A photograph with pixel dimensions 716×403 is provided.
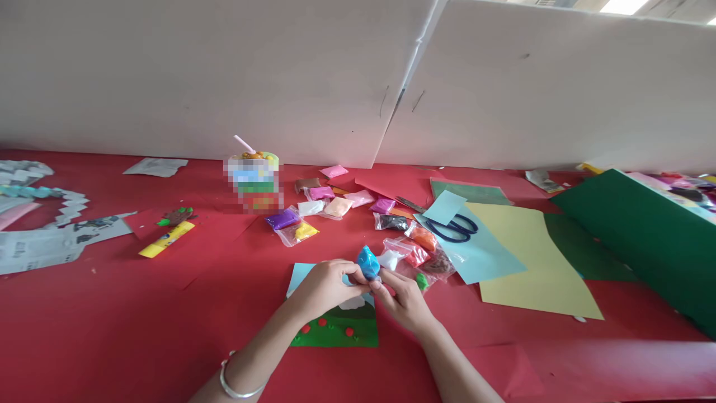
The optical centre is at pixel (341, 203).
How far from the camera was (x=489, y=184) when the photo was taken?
56.2cm

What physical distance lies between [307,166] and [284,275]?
382 mm

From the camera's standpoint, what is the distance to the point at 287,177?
0.500 meters

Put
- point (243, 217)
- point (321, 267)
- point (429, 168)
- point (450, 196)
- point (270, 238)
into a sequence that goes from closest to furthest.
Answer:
point (321, 267) < point (270, 238) < point (243, 217) < point (450, 196) < point (429, 168)

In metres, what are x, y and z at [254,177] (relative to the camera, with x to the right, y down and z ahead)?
(-0.229, -0.092, 0.479)

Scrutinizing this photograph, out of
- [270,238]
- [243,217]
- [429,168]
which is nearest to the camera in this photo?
[270,238]

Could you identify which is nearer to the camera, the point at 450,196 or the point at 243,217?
the point at 243,217

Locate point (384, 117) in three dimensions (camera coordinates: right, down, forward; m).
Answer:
(0.096, -0.253, 0.399)

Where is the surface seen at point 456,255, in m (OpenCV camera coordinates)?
(0.228, 0.136, 0.358)

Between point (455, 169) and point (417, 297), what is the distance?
54.7 cm

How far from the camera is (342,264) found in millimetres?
250

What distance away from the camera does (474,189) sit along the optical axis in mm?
516

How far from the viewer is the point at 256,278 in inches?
12.72

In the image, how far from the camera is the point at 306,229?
1.280 ft

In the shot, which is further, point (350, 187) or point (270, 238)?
point (350, 187)

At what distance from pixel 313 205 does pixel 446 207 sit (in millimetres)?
333

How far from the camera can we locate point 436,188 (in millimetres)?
507

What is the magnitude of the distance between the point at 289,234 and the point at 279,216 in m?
0.058

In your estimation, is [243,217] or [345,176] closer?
[243,217]

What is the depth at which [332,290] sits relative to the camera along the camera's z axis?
9.12 inches

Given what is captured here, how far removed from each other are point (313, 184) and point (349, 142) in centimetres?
17.7

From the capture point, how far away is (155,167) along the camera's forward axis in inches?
19.61

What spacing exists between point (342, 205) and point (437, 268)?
253 mm
